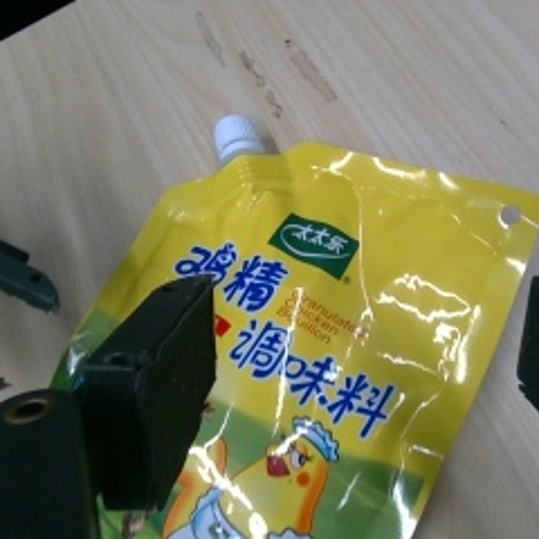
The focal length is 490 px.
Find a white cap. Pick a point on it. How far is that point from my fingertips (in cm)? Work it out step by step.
Where the fingertips would meet: at (358, 307), depth ≈ 11.2 cm
White cap: at (236, 131), depth ≈ 21.3 cm
Forward = object depth − fingertip depth = 21.3 − 11.2 = 10.1 cm
Right of the fingertips ≈ -4.5 cm
Down from the fingertips ≈ -6.9 cm
Total distance = √(forward² + right² + down²) = √(10.1² + (-4.5)² + (-6.9)²) = 13.0 cm
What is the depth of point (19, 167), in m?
0.26
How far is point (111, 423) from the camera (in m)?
0.07
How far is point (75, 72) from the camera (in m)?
0.28
